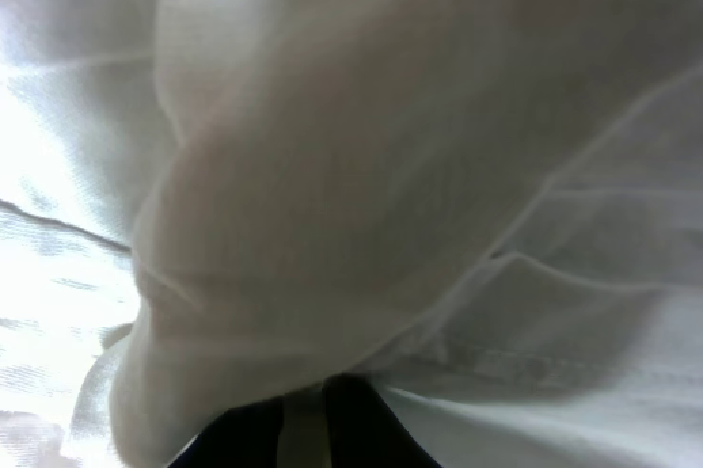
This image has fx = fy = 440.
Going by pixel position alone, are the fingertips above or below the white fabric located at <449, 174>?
below
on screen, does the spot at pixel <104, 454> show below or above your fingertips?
below
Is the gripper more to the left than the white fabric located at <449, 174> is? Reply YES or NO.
YES
